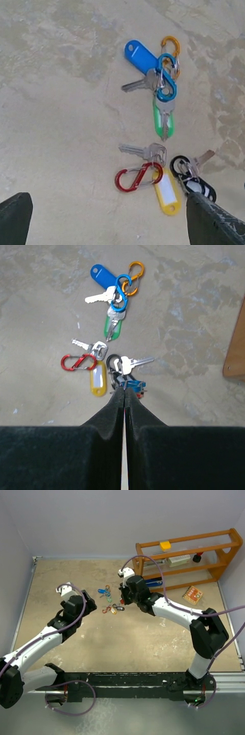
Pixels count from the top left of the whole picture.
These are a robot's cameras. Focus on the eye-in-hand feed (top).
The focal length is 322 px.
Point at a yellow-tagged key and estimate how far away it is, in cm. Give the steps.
Pixel: (166, 193)
Endpoints: (162, 177), (175, 214)
Size in the image = √((175 − 162)² + (214 − 177)²) = 39 px
Physical size ≈ 4.0 cm
Depth = focal length × physical size / size in the image = 322 × 4.0 / 39 = 33.0 cm
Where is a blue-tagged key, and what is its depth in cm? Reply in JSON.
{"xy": [140, 54], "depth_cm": 33.1}
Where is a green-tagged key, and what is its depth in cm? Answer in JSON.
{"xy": [162, 119], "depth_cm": 34.0}
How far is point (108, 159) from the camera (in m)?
0.308
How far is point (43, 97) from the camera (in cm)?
29.1
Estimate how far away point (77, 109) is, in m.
0.304
